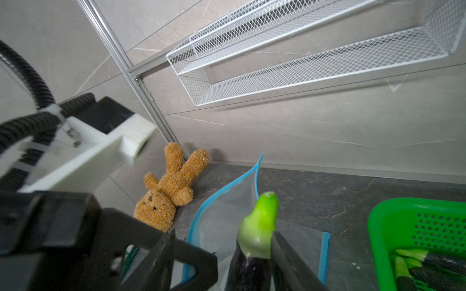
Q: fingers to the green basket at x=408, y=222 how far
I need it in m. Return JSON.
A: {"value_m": 0.357}
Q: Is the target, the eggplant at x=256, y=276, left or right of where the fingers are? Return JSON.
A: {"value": "right"}
